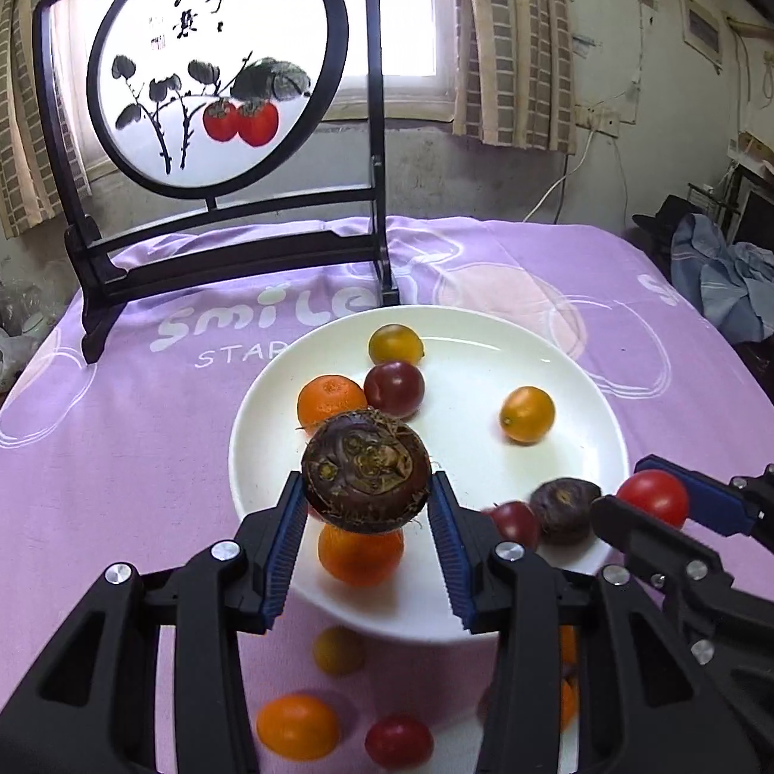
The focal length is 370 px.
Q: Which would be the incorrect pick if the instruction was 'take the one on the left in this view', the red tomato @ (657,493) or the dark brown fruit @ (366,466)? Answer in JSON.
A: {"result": "the red tomato"}
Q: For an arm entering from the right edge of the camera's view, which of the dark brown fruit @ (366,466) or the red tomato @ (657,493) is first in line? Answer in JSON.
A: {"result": "the red tomato"}
